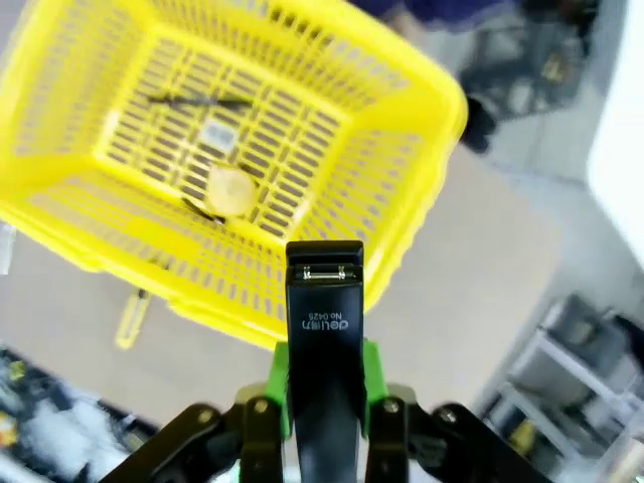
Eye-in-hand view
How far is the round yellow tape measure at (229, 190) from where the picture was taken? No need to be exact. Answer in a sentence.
I'd estimate 402 mm.
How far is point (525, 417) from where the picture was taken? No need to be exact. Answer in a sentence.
I'd estimate 1693 mm.
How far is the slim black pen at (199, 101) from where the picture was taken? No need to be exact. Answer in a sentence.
I'd estimate 385 mm.
